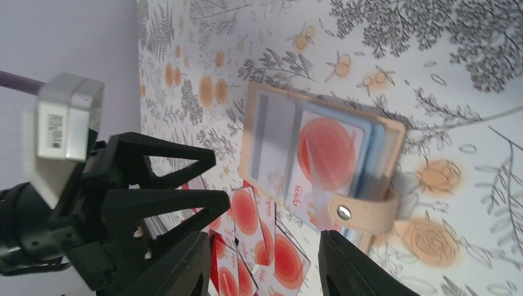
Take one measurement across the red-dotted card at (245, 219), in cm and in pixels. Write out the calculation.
Real size ≈ 8.5 cm
Edge pixels: (240, 188), (254, 263)
Apparent size = √((254 - 240)² + (263 - 188)²) = 76 px
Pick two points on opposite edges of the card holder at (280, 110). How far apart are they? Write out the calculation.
Real size ≈ 9.9 cm
Edge pixels: (304, 221), (334, 102)
Apparent size = √((334 - 304)² + (221 - 102)²) = 123 px
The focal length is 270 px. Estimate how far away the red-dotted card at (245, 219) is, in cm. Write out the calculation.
Distance = focal length · real size / apparent size = 270 · 8.5 / 76 = 30.2 cm
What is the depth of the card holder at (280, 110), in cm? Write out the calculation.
Distance = focal length · real size / apparent size = 270 · 9.9 / 123 = 21.7 cm
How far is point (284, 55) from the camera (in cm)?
23.0
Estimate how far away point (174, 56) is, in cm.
43.1
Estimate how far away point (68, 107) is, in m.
0.143
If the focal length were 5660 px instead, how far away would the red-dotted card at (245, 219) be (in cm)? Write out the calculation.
Distance = focal length · real size / apparent size = 5660 · 8.5 / 76 = 633.0 cm
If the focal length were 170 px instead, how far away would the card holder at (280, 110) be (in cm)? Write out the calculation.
Distance = focal length · real size / apparent size = 170 · 9.9 / 123 = 13.7 cm
